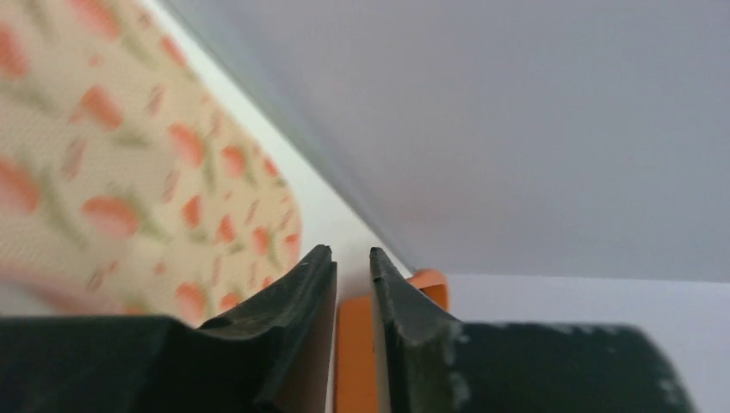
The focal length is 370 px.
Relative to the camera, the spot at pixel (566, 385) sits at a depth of 3.0 centimetres.
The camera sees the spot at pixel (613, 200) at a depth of 48.2 centimetres.
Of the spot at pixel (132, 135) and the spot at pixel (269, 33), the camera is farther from the spot at pixel (269, 33).
